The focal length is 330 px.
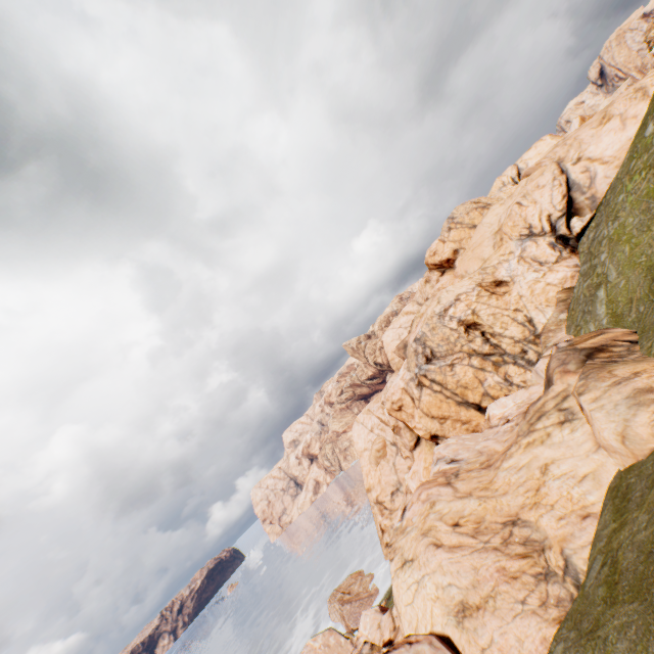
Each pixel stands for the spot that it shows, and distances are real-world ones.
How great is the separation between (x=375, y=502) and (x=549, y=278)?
166 feet

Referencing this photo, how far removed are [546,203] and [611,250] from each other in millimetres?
15568

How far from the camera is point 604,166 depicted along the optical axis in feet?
107

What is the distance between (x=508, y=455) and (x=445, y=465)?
18.0 ft

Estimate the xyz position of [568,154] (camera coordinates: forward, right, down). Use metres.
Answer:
(35.00, 25.87, -18.43)

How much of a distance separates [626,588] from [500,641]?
5.64 meters

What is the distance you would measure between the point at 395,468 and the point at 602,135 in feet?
182

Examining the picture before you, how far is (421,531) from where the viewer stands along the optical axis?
57.4 ft

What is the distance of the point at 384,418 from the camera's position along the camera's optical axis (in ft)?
202

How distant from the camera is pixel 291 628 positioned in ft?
208

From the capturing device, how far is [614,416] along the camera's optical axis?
13836mm

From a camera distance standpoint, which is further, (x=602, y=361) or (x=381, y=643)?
(x=381, y=643)

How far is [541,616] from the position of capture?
1187cm

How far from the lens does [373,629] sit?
31500 mm

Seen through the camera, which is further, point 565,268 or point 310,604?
point 310,604

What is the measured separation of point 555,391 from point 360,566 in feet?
194

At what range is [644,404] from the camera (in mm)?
13164

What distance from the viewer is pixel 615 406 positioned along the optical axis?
555 inches

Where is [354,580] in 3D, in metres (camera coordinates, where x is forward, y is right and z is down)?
(56.38, 4.67, 43.78)

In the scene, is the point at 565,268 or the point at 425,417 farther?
the point at 425,417

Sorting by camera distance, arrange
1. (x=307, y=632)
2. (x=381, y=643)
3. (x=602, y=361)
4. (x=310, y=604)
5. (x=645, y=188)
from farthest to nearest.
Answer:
(x=310, y=604)
(x=307, y=632)
(x=381, y=643)
(x=645, y=188)
(x=602, y=361)

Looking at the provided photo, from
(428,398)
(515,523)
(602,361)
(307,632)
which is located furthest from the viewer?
(307,632)

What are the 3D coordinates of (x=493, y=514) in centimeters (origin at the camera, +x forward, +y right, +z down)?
(1633, 829, 936)
